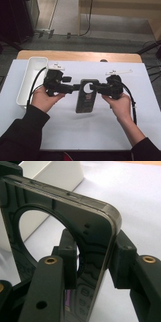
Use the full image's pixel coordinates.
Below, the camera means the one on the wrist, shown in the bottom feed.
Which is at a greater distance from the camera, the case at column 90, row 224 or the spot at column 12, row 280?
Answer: the spot at column 12, row 280
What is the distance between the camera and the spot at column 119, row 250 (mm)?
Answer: 74 millimetres
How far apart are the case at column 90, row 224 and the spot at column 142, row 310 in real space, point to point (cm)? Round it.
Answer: 5 centimetres
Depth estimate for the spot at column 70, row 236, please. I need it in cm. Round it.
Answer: 9 centimetres
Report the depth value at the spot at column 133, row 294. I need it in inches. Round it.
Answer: 3 inches
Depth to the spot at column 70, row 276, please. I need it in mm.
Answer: 79 millimetres
